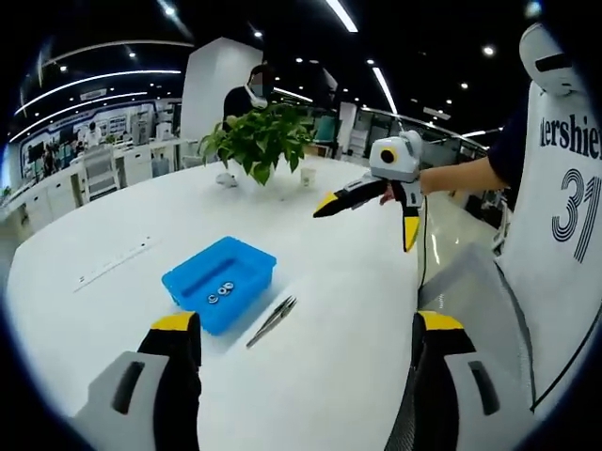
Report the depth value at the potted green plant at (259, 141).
21.2 inches

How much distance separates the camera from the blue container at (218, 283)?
12.6 inches

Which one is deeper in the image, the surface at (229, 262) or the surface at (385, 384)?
the surface at (229, 262)

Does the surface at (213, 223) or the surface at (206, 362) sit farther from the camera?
the surface at (213, 223)

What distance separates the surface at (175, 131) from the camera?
119.9 inches

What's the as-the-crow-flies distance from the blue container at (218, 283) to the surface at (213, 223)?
9.2 inches

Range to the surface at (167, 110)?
123.2 inches

